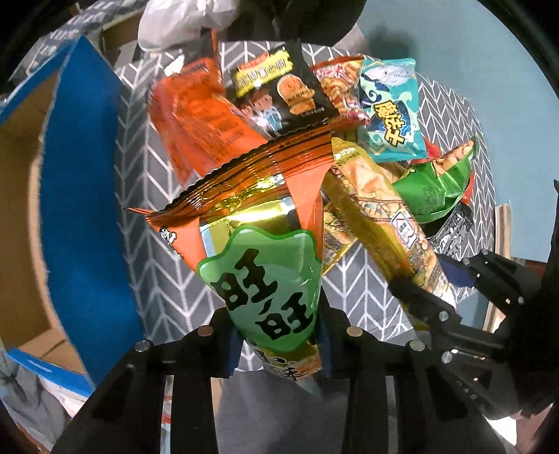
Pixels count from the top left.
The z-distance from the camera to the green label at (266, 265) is 7.5 centimeters.
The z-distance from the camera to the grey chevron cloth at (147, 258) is 18.7 centimeters.
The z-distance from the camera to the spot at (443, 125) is 24.1 centimeters.
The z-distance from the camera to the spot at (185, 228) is 7.7 centimeters.
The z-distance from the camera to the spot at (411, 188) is 15.6 centimeters.
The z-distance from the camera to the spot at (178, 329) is 19.6 centimeters.
